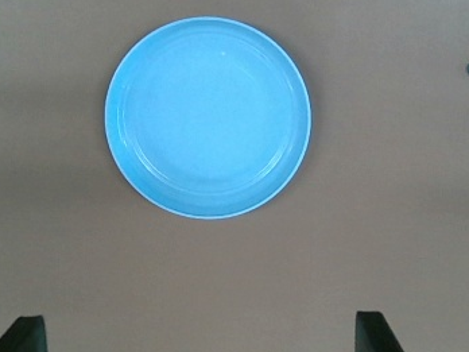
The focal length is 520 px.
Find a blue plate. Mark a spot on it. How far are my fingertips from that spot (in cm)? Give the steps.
Where the fingertips would meet: pixel (204, 326), depth ≈ 16.4 cm
Blue plate: pixel (208, 108), depth ≈ 52.1 cm
Ahead = object depth − fingertip depth = 52.1 − 16.4 = 35.7 cm
Right of the fingertips ≈ -1.9 cm
Down from the fingertips ≈ -8.2 cm
Total distance = √(ahead² + right² + down²) = √(35.7² + (-1.9)² + (-8.2)²) = 36.7 cm
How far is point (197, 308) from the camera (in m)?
0.57
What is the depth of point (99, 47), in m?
0.51
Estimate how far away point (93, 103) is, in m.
0.52
